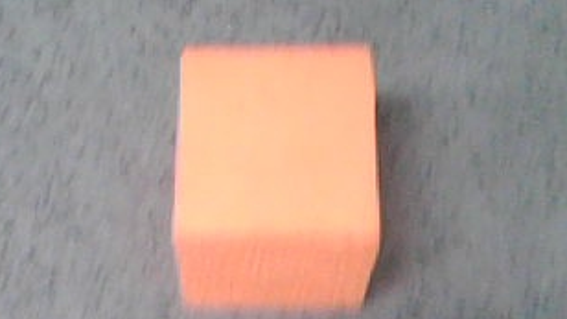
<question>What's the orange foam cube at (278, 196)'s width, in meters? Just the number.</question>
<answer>0.059</answer>
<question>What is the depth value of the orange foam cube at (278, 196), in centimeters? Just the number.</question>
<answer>26.2</answer>
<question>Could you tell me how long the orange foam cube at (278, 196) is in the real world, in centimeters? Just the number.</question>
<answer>8.7</answer>
